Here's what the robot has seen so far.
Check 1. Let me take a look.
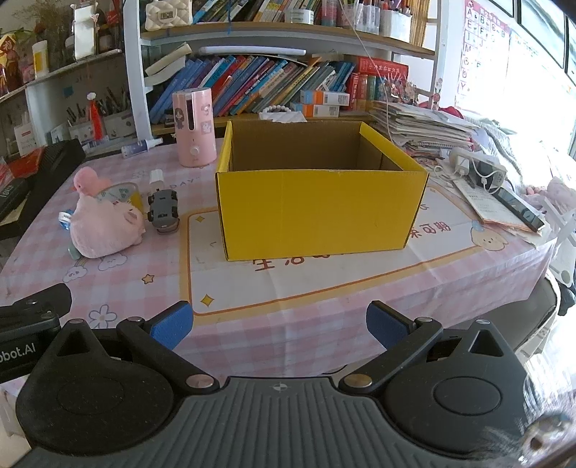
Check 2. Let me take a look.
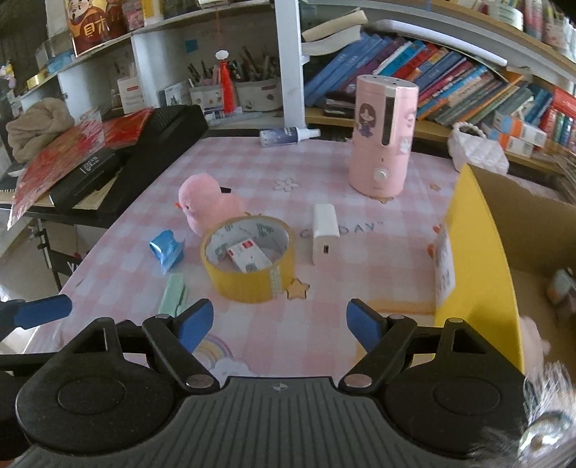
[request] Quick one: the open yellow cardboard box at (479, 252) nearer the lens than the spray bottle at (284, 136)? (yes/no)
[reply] Yes
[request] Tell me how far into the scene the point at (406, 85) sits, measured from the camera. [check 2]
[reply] 26.2 centimeters
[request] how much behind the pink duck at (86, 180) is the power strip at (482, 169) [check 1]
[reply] 12.3 centimeters
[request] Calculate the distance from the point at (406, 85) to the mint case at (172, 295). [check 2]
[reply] 35.1 centimeters
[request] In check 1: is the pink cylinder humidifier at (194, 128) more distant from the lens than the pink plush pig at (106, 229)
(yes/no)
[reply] Yes
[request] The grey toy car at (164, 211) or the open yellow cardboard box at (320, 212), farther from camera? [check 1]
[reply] The grey toy car
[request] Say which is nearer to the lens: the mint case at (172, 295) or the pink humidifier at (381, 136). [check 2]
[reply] The mint case
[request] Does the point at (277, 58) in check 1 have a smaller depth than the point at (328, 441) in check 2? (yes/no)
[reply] No
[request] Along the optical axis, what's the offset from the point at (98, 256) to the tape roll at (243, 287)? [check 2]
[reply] -7.4 centimeters
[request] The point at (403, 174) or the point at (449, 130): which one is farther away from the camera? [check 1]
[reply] The point at (449, 130)
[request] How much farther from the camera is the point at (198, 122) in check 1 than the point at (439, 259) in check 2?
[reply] 23.6 centimeters
